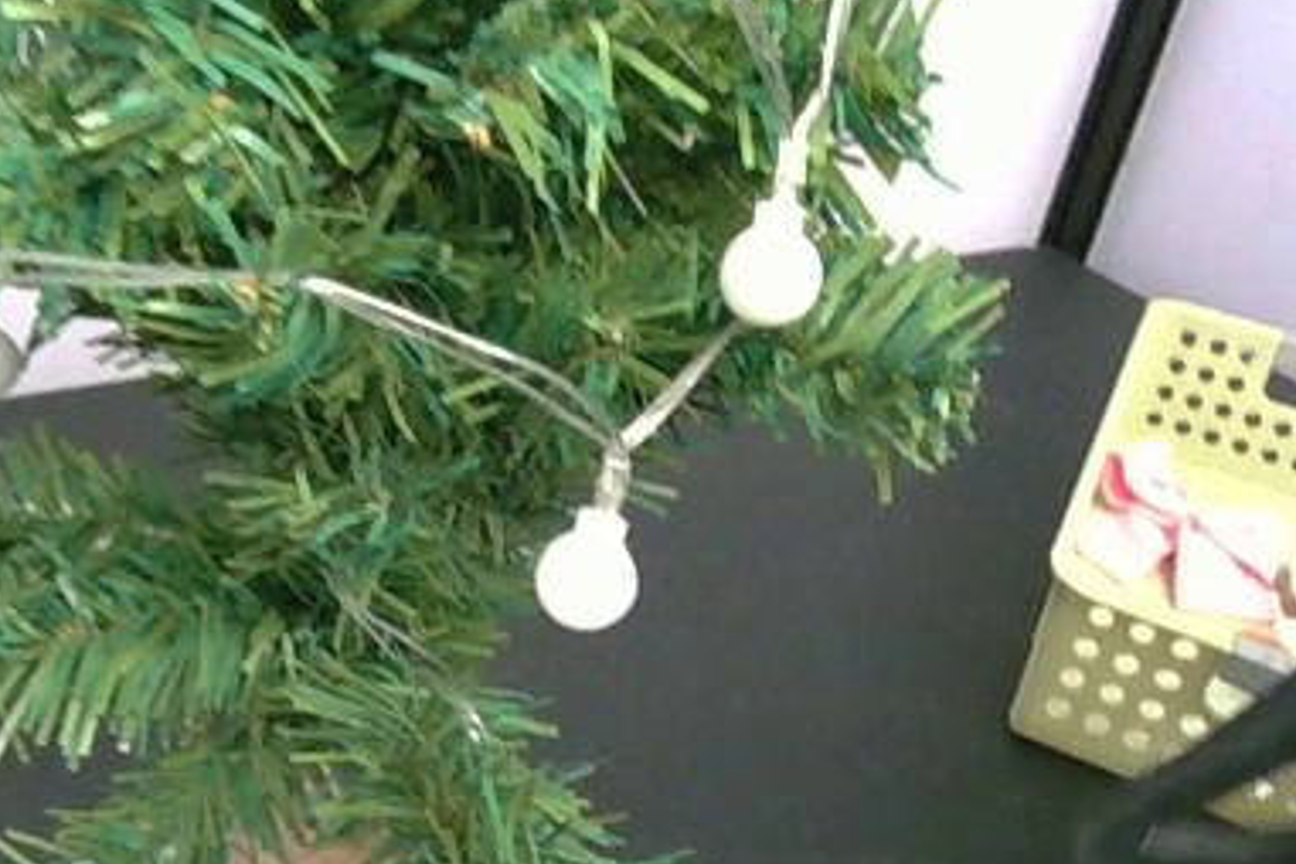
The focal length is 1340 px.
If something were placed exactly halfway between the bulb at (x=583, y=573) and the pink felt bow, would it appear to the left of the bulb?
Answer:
no
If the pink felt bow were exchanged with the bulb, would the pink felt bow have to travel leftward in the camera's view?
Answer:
yes
